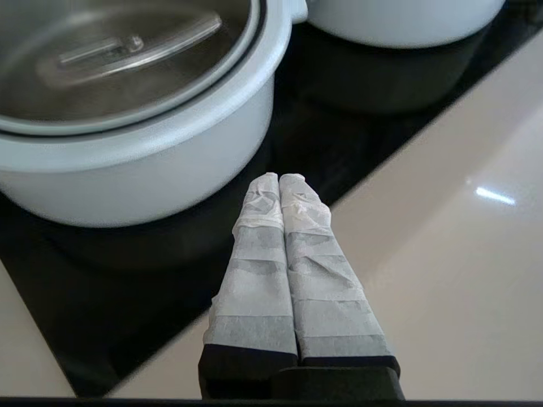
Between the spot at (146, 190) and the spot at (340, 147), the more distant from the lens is the spot at (340, 147).
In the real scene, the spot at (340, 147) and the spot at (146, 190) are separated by 8 inches, point to point.
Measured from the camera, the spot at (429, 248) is 14 inches away.
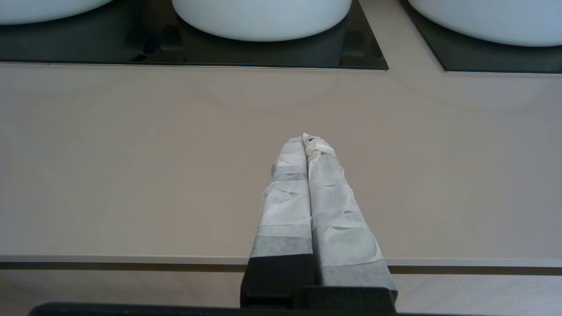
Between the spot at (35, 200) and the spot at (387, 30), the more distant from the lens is the spot at (387, 30).
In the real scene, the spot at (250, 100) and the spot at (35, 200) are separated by 9 inches, point to point.
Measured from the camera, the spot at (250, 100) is 14 inches away.
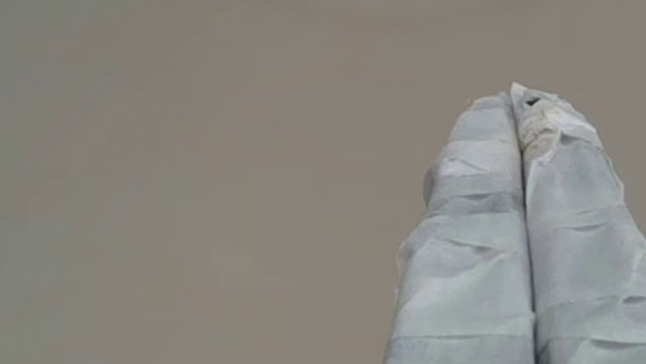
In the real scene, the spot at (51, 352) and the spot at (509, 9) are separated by 9 inches, point to point.
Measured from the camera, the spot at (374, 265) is 10 inches away.
